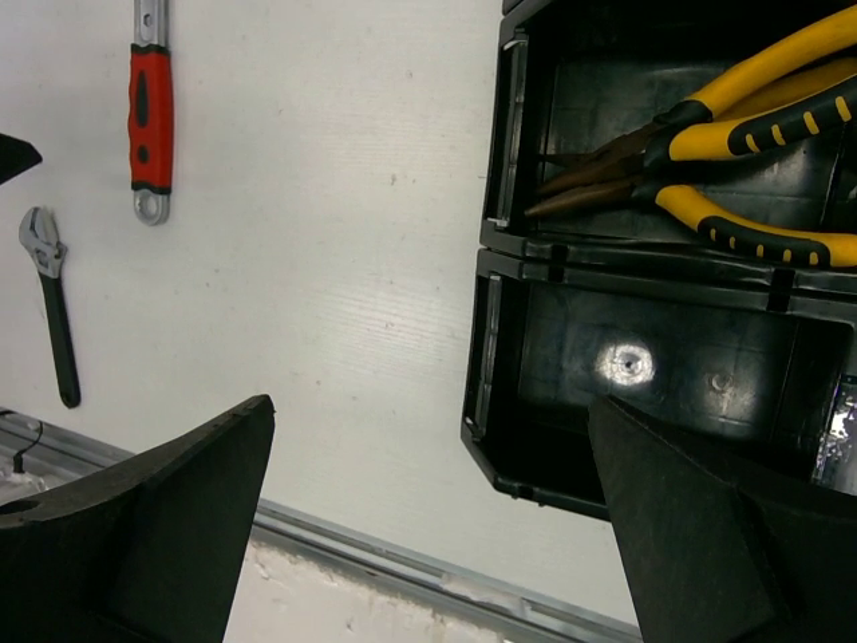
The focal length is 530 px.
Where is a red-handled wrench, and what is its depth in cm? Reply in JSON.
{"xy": [150, 119], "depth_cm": 39.5}
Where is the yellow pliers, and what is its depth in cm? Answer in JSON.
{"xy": [781, 114], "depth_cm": 18.7}
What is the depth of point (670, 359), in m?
0.295
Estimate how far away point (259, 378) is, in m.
0.418
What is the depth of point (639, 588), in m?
0.113
